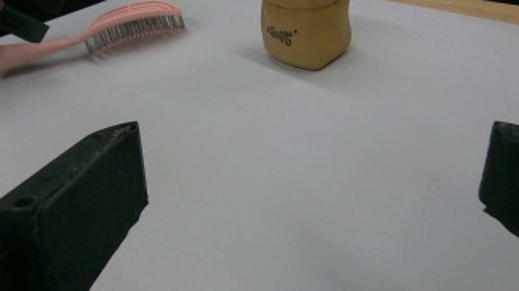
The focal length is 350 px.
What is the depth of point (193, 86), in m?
0.318
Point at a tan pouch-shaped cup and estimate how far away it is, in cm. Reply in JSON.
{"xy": [306, 15], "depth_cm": 27.8}
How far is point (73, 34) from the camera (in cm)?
47.2
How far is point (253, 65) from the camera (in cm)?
33.4
